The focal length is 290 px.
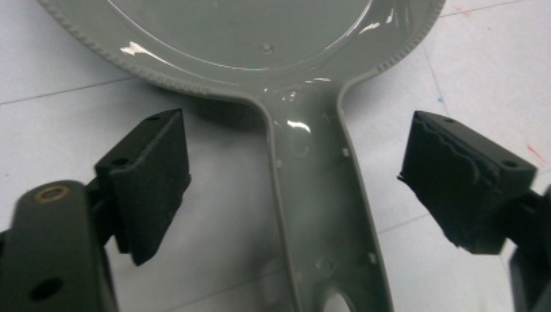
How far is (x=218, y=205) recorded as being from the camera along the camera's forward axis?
0.378ft

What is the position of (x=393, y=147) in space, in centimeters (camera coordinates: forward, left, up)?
(13.1, -5.3, 0.4)

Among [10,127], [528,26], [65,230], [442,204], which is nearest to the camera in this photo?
[65,230]

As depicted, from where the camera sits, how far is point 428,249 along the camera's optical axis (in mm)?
126

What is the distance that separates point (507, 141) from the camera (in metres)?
0.141

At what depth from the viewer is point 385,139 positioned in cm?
13.1

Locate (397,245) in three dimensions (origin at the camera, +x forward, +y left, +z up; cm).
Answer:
(12.4, -5.2, -3.8)

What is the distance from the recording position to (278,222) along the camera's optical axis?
9.2cm

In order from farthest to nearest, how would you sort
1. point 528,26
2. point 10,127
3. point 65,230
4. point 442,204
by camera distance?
point 528,26 → point 10,127 → point 442,204 → point 65,230

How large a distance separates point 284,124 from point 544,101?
14.4 cm

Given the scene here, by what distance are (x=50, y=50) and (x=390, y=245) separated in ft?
0.519

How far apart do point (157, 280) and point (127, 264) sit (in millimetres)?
12

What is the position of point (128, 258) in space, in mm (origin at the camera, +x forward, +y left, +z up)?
(107, 54, -38)

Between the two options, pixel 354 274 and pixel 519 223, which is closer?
pixel 519 223

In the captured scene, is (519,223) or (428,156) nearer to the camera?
(519,223)

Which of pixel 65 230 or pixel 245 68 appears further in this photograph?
pixel 245 68

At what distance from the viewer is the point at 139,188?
0.071m

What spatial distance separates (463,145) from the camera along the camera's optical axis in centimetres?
7.7

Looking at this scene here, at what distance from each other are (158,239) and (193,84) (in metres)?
0.049

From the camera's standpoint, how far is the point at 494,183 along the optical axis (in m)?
0.068

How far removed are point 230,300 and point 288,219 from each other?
44mm

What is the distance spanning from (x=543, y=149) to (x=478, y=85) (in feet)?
0.149

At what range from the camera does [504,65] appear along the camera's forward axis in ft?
0.486
